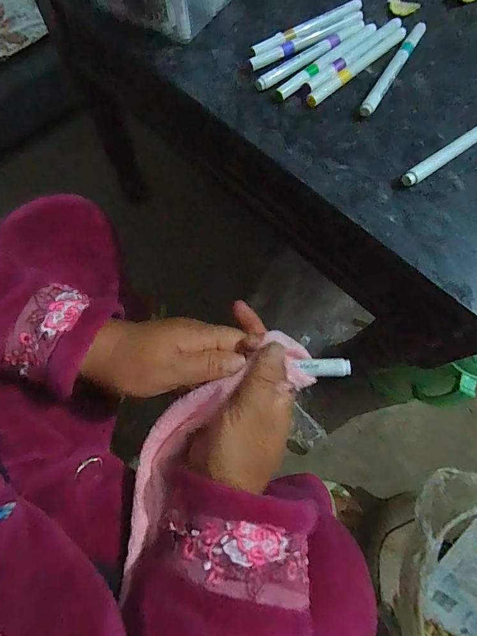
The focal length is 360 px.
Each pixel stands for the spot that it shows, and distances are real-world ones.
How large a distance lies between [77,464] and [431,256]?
1.000 feet

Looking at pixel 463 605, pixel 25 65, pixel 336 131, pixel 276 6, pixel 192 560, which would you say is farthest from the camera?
pixel 25 65

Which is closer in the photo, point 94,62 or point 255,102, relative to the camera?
point 255,102

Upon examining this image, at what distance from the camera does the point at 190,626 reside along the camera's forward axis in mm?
240

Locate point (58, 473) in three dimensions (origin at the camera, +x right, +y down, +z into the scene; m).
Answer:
(-0.130, 0.107, 0.282)

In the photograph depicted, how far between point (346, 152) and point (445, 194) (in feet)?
0.28

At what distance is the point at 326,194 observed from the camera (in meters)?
0.28

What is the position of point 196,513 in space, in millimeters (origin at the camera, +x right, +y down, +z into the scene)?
(-28, 121, 261)

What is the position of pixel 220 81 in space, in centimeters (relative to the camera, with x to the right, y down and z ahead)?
(-1.7, -22.9, 31.1)

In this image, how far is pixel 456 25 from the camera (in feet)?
1.10

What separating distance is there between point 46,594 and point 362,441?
27.21 inches

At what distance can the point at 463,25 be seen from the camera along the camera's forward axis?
1.099 ft

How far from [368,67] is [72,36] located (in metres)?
0.40

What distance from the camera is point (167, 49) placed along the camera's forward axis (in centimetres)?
32.0

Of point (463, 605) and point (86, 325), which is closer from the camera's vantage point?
point (86, 325)

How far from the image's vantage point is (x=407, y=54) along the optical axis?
30.8cm

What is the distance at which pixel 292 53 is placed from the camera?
0.31 metres

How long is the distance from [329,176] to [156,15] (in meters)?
0.24

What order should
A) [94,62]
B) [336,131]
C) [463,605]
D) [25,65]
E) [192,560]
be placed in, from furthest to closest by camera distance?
[25,65] > [463,605] > [94,62] > [336,131] > [192,560]

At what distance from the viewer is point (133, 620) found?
278 millimetres

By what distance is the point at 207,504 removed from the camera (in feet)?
0.84

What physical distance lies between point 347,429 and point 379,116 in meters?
0.68

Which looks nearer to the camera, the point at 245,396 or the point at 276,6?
the point at 245,396
